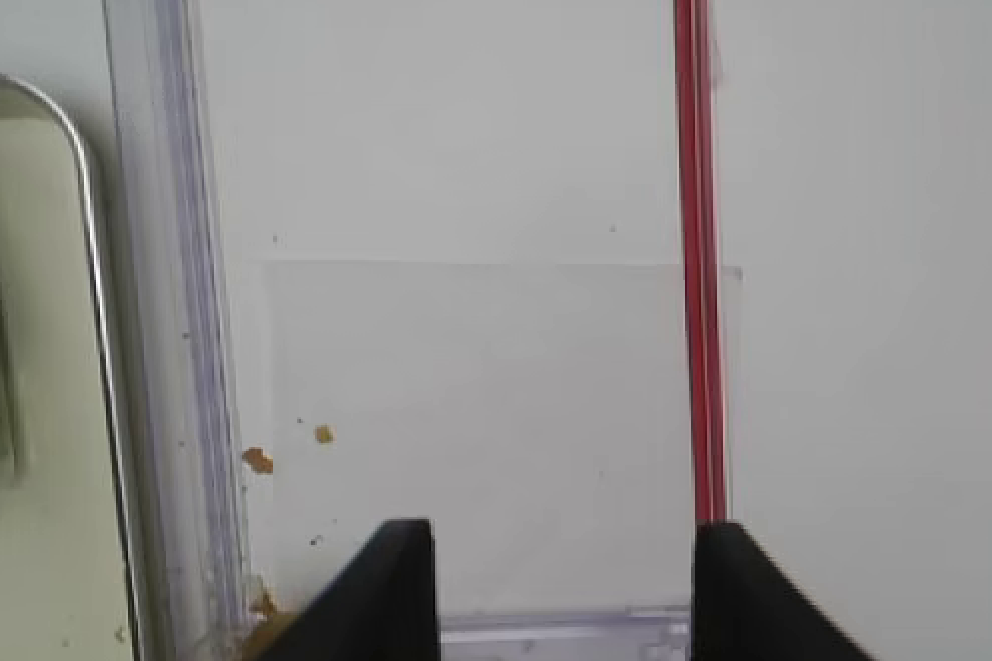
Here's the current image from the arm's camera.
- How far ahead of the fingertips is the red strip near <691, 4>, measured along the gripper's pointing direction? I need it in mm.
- About 224 millimetres, forward only.
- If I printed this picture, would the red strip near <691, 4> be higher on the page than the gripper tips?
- Yes.
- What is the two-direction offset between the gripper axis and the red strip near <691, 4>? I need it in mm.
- It needs 41 millimetres right and 56 millimetres up.
